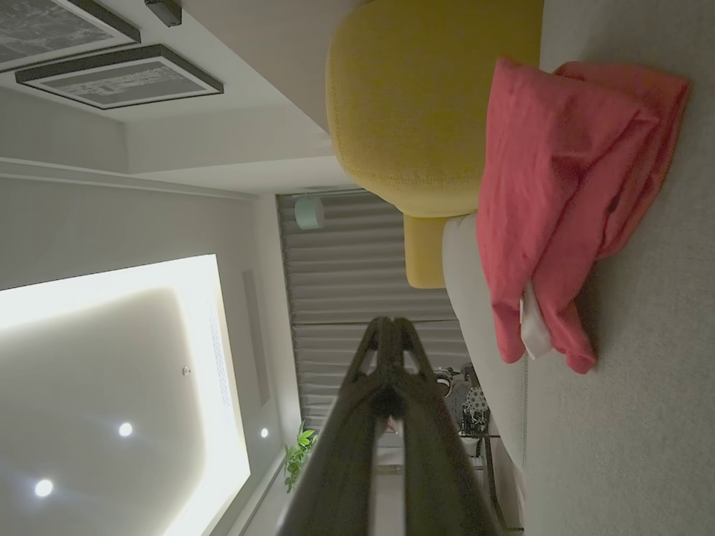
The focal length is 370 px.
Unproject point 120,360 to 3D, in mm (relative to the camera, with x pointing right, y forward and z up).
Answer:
(-1416, 2265, -558)

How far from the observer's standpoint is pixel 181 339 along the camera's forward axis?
111.13 inches

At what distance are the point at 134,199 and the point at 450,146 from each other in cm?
255.0

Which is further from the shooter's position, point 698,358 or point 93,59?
point 93,59

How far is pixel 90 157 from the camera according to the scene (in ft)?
6.504

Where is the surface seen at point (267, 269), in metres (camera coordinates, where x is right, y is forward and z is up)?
(-0.959, 4.092, -0.028)

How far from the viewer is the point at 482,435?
114.70 inches

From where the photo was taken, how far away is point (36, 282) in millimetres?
1903

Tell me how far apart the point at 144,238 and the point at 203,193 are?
2.414 feet

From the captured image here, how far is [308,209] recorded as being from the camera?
3423 millimetres

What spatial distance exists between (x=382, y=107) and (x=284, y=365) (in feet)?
12.953

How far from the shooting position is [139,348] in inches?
94.95

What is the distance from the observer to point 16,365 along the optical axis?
167.6 cm

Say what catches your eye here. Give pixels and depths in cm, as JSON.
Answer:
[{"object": "garment", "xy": [566, 200], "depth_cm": 20.5}]

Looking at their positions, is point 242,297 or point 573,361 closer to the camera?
point 573,361

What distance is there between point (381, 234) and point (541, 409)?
3.484 meters

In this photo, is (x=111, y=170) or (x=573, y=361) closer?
(x=573, y=361)

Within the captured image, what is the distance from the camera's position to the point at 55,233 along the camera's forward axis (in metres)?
2.014
